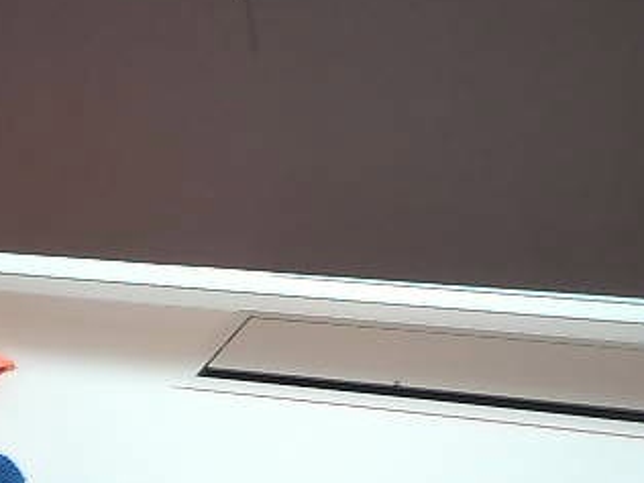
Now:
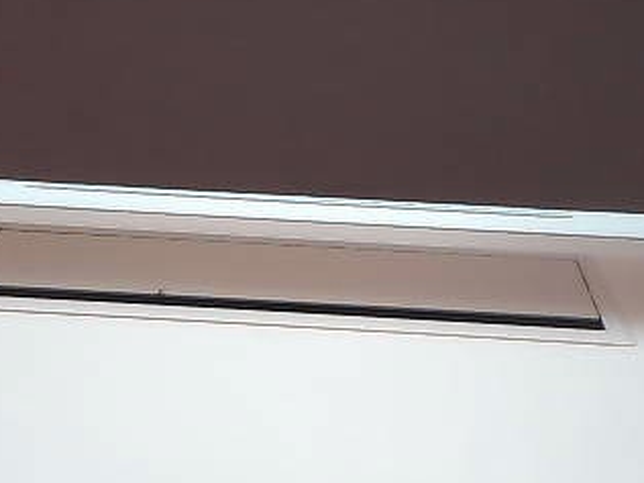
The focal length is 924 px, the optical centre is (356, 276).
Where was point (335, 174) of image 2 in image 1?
[571, 269]
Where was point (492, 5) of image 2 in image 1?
out of view
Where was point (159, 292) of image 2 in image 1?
[397, 383]
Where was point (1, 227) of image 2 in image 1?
[252, 315]
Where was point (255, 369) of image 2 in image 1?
[493, 469]
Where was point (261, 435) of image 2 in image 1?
out of view
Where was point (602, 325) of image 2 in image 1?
out of view
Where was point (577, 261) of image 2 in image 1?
out of view
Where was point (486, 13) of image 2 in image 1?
out of view
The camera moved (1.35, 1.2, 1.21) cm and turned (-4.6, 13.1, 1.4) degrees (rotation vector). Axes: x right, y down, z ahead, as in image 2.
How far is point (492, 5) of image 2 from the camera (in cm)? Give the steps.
Same point in image 1: out of view, so can't triangulate
Depth by eye ~ 55.9 cm
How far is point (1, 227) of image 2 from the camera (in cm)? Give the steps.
Same point in image 1: (252, 315)
Lens distortion: small
Without the rotation = (252, 315) rotated by (4.6, -13.1, -1.4) degrees = (29, 246)
Disparity in x = 29 - 1 = 28 px
Pixels from centre = 29 - 356 = -327 px
Depth = (focal length * move right - pixels from centre * move ahead) / disparity = (924 * 1.35 - (-327) * 1.21) / 28 = (1247.4 - (-395.67)) / 28 = 1643.07 / 28 = 58.7 cm
